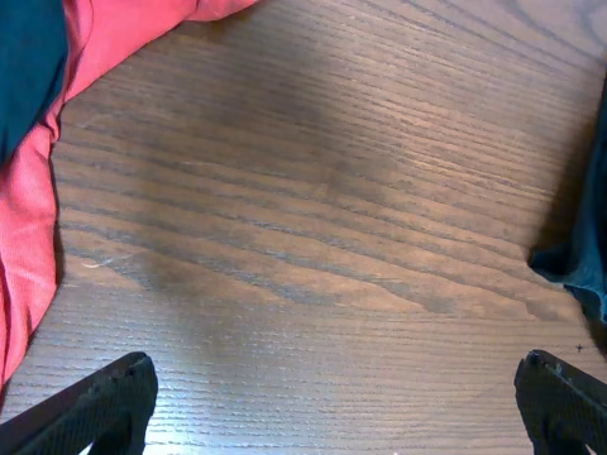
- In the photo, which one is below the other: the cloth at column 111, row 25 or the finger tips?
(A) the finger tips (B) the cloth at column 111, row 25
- A
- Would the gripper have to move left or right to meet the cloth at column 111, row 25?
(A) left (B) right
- A
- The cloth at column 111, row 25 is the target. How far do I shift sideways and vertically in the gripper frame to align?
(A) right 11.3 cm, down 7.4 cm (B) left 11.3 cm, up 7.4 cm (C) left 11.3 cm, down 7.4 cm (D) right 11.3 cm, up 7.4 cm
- B
